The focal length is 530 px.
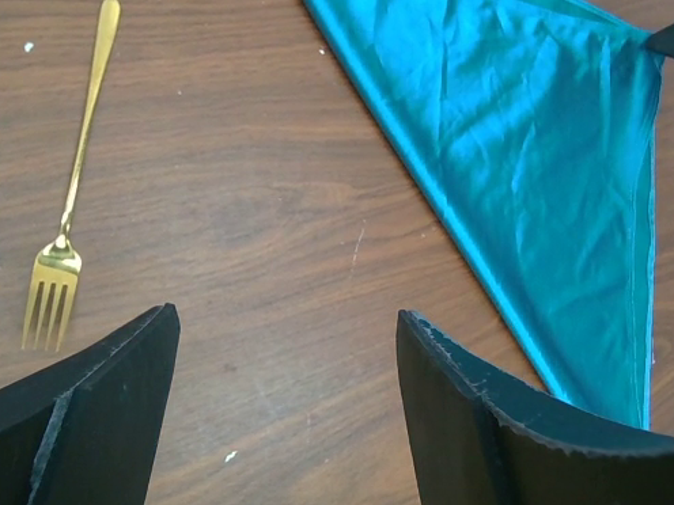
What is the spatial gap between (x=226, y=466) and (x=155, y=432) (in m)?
0.22

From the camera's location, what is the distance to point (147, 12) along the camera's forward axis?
32.4 centimetres

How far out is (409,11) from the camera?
416mm

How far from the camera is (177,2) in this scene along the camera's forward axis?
1.093 ft

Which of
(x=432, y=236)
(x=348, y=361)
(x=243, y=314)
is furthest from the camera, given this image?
(x=432, y=236)

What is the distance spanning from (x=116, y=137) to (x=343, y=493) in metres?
0.28

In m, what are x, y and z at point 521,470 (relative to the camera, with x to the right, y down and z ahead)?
(0.022, 0.026, 0.065)

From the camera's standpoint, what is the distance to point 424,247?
410 millimetres

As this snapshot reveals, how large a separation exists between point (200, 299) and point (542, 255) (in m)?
0.30

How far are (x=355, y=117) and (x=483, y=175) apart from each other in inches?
4.86

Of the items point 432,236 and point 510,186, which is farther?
point 510,186

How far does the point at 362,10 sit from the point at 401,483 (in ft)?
1.15

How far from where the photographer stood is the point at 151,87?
12.71 inches

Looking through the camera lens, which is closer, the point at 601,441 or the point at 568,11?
the point at 601,441

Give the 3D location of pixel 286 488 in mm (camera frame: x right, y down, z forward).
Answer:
(-33, 153, 348)

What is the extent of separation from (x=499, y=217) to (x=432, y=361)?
14.16 inches

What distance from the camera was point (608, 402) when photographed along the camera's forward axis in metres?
0.49

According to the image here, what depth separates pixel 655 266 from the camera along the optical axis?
1.759 ft

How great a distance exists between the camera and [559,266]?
473 mm

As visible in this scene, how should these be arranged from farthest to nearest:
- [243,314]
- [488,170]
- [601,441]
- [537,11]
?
[537,11]
[488,170]
[243,314]
[601,441]

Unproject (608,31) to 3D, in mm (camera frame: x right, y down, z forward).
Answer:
(271, -221, 527)

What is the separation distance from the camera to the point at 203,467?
1.065ft
